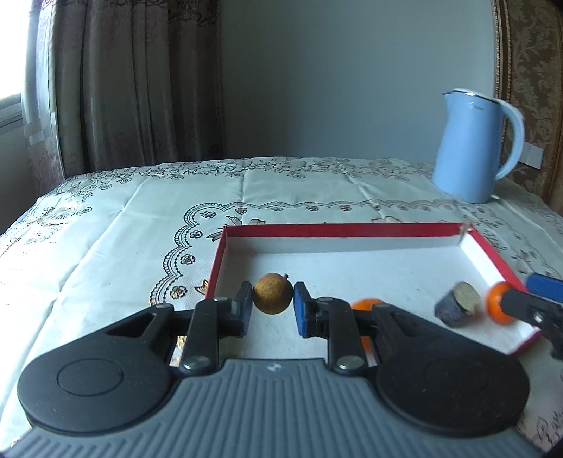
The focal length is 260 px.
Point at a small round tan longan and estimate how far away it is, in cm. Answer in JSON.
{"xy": [272, 296], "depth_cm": 14.1}
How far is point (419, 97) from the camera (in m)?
0.905
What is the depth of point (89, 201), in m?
0.405
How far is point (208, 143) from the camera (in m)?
1.236
